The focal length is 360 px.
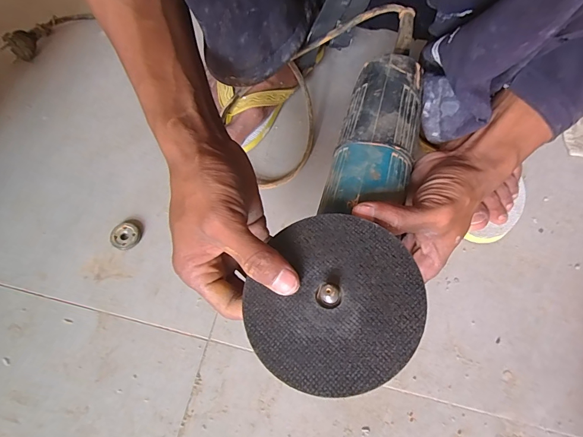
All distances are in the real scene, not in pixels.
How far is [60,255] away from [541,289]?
50.5 cm

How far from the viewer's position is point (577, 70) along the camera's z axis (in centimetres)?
24.6

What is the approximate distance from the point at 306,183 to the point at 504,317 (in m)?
0.247

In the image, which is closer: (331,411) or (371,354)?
(371,354)

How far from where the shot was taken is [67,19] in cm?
50.7

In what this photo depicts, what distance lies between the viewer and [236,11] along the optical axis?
0.259 m

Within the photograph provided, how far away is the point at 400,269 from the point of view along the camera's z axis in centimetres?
20.6

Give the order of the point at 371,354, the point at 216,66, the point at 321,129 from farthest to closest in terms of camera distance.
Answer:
1. the point at 321,129
2. the point at 216,66
3. the point at 371,354

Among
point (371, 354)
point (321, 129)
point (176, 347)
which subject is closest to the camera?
point (371, 354)

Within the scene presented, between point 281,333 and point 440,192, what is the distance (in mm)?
138

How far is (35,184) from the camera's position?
41.0 cm

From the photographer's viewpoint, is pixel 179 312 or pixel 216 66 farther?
pixel 179 312

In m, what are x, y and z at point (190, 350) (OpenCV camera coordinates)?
(-0.097, 0.126, 0.340)

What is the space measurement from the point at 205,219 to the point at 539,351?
0.350 m

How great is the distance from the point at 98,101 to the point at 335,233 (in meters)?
0.399

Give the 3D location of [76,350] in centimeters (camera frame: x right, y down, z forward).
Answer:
(-20.6, 12.7, 33.8)

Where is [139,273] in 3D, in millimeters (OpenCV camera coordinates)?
(-159, 57, 369)

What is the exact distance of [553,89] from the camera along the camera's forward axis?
251mm

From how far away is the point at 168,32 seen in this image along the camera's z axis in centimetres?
25.3

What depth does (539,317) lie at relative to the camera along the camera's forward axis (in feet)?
1.189

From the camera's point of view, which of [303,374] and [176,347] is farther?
[176,347]

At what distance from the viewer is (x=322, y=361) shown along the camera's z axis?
0.193 m

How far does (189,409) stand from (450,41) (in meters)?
0.360
